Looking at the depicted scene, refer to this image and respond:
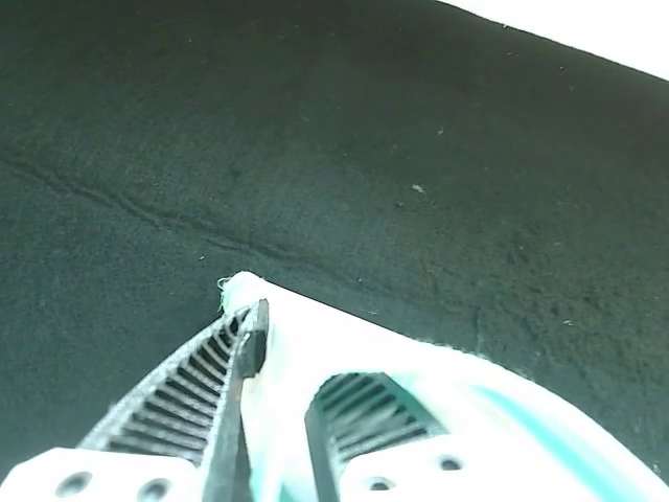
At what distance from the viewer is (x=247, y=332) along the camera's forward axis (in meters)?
0.121

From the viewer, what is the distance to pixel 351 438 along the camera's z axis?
0.086 meters

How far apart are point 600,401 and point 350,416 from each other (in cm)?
18.8

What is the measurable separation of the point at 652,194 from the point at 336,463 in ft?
0.820

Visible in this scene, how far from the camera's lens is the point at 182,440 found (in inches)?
3.26

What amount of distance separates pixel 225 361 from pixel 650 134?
0.268 meters

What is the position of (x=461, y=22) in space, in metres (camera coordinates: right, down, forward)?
(0.085, -0.153, 0.318)

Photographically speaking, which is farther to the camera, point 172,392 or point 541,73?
point 541,73

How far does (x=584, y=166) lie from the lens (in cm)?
26.5

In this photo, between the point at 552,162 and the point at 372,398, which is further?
the point at 552,162

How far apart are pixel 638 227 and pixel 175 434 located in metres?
0.253

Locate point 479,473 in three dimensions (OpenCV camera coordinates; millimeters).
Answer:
(22, 34, 72)

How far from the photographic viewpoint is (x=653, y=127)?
0.263 meters

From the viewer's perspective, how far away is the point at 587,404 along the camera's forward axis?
22.8 centimetres

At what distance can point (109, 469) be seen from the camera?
6.9 cm

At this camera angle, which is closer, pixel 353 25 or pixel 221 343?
pixel 221 343

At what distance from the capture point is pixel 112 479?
0.068 m

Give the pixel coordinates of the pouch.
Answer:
(355, 350)
